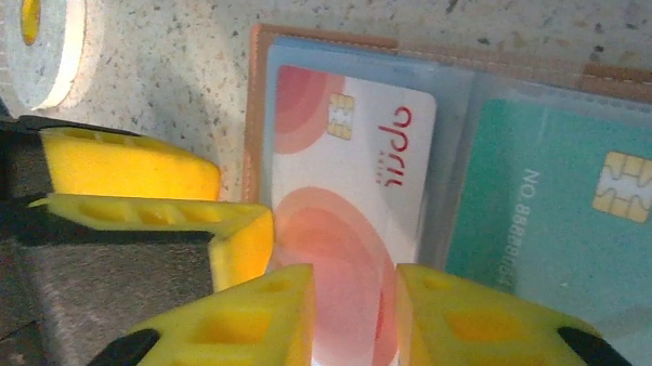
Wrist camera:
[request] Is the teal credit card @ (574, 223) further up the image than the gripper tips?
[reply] yes
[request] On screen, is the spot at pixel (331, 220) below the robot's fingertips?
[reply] no
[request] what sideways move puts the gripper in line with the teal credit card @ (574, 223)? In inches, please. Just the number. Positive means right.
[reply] 1.8
